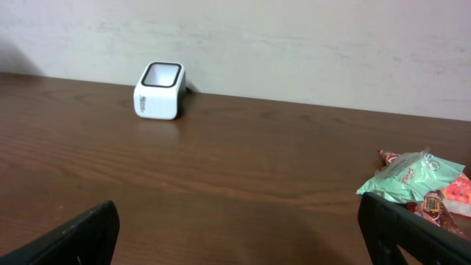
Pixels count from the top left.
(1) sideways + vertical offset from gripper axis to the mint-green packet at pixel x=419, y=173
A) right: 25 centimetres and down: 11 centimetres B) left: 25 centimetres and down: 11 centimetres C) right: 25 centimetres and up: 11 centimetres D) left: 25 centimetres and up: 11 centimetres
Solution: A)
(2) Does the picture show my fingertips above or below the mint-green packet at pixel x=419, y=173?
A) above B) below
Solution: B)
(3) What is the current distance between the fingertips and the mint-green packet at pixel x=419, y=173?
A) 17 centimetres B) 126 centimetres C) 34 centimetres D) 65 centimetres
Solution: C)
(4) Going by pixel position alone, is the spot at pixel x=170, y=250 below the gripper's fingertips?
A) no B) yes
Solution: B)
